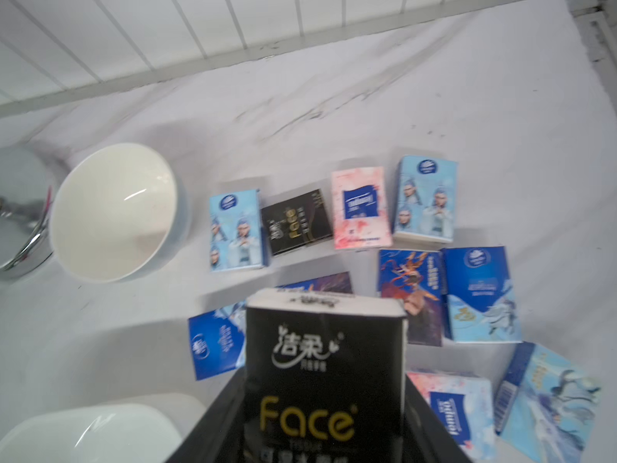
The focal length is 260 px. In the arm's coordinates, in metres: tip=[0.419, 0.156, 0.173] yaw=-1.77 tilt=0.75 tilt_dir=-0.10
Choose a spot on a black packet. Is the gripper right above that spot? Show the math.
Black packet: at (322, 353)
Spot straight below the gripper: (322, 379)
Error right in the image ≈ 0.003 m
Error up in the image ≈ 0.013 m
Image right, in the arm's axes = (cos(yaw), sin(yaw)) = (cos(-1.77), sin(-1.77)) = (-0.198, -0.980)
Image up, in the arm's axes = (-sin(yaw), cos(yaw)) = (0.980, -0.198)
Move = error right · image right + error up · image up = 0.003 · (-0.198, -0.980) + 0.013 · (0.980, -0.198) = (0.012, -0.006) m
Target = tip + move = (0.419, 0.156) + (0.012, -0.006) = (0.431, 0.150) m
Length of the move = √(0.012² + (-0.006)²) = 0.013 m
Lined up (within 0.02 m)? 0.013 < 0.02, so yes
